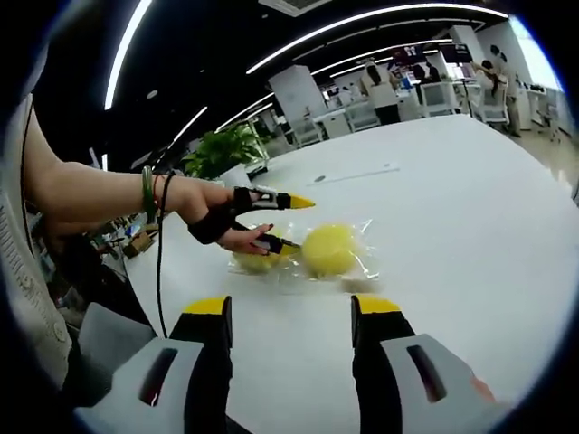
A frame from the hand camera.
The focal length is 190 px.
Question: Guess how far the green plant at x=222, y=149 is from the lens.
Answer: approx. 29.8 inches

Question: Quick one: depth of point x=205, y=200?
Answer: approx. 9.1 inches

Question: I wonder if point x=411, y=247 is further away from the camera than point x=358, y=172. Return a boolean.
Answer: false

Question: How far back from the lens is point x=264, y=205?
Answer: approx. 11.1 inches

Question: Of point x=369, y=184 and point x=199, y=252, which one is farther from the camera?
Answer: point x=199, y=252

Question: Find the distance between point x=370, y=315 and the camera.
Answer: approx. 2.8 inches

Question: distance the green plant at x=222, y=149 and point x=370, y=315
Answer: approx. 32.6 inches

